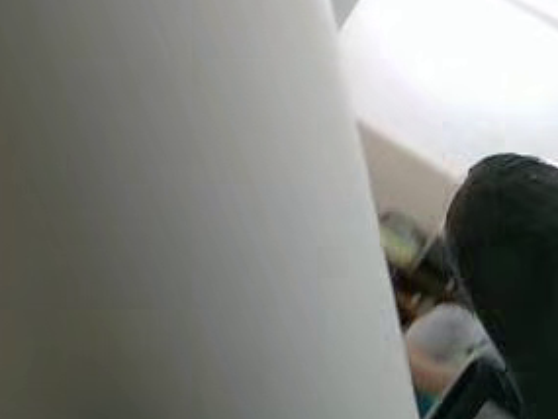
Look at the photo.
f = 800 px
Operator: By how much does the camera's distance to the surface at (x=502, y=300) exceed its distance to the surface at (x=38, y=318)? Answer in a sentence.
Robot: The additional distance from the camera to the surface at (x=502, y=300), beyond the surface at (x=38, y=318), is 3 cm.
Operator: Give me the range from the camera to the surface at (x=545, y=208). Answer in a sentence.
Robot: The range from the camera to the surface at (x=545, y=208) is 8 cm.
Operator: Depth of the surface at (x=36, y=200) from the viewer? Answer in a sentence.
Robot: The camera sees the surface at (x=36, y=200) at a depth of 5 cm.
